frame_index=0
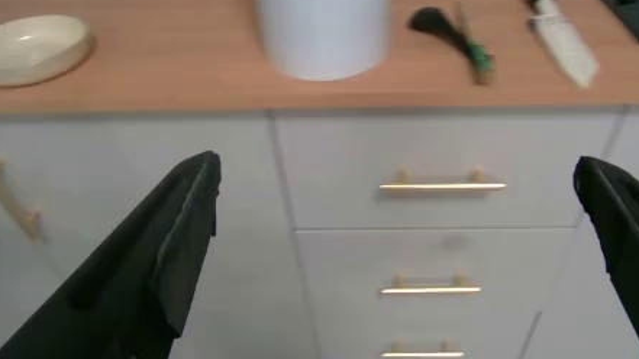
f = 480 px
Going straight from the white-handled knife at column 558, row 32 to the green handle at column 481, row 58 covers 11.0cm.
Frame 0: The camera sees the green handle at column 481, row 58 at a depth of 50.3cm.
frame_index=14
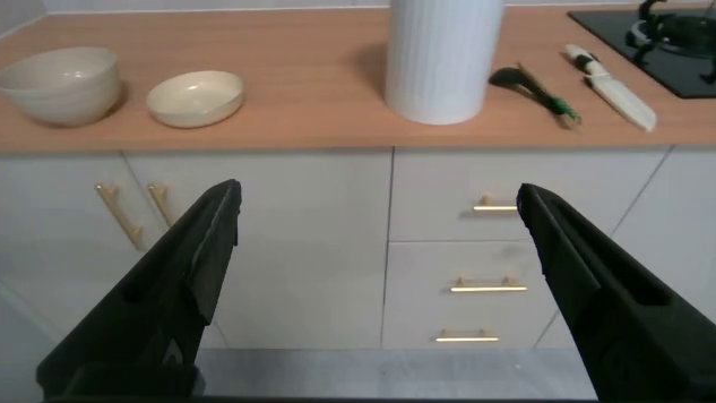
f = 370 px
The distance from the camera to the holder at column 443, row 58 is 45.5cm.
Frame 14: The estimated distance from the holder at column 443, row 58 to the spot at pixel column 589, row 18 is 56.9cm.
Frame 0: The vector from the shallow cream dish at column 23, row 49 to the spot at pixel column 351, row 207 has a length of 45.9cm.
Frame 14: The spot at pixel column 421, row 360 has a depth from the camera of 102.7cm.
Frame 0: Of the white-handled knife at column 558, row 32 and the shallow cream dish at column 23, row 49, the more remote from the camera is the shallow cream dish.
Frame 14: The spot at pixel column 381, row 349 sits 100.7cm from the camera.
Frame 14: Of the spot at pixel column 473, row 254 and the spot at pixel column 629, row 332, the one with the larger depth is the spot at pixel column 473, row 254.
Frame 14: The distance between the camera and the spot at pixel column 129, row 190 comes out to 58.1cm.
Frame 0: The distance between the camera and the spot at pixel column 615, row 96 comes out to 47.0cm.
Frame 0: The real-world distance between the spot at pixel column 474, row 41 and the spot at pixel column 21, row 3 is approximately 67.7cm.
